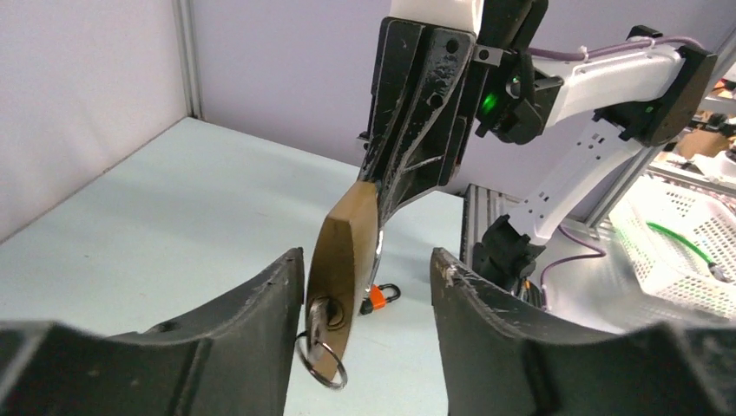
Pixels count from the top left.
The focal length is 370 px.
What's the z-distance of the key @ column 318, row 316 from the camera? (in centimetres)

The camera is 13.7 centimetres from the key @ column 318, row 316.

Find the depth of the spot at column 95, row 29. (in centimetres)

It's 62.6 centimetres away.

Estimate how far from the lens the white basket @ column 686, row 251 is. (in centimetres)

It's about 86.6 centimetres away.

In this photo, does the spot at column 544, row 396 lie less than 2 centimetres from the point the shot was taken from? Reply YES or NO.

NO

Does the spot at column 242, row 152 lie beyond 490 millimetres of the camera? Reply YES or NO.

YES

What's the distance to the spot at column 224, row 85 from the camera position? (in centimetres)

That's 90.7 centimetres.

